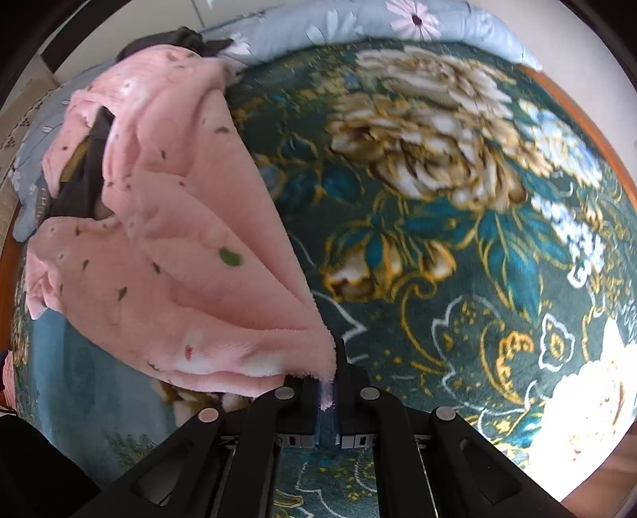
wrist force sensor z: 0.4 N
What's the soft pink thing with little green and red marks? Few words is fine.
A pink fleece garment or blanket
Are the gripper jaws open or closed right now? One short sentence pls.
The gripper jaws are closed or very nearly closed.
What's the 3D distance the pink fleece garment located at (179, 247) to the spot at pixel (490, 332)? (Unit: inches)
9.2 inches.
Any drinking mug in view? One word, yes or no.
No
How far from the camera would you say the pink fleece garment located at (179, 247) is? (Unit: inches)
5.3 inches.
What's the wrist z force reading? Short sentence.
The wrist z force reads 0.4 N.
